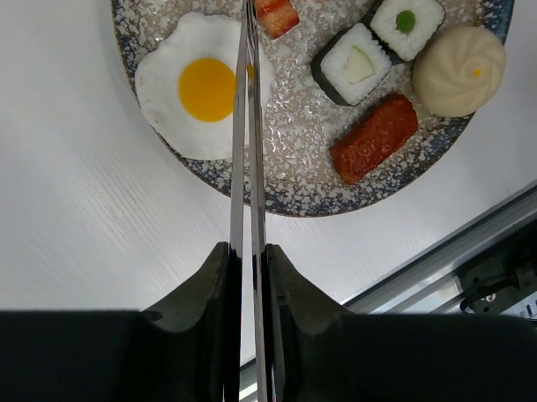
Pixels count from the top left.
| TCP lateral offset to the fried egg (cm; use signs: + is right) | -4.3 |
| the fried egg z-depth (cm) | 21.5 |
| the sushi roll at column 352, row 64 horizontal side vs hand | right |
| the sushi roll at column 352, row 64 distance along gripper axis (cm) | 13.5 |
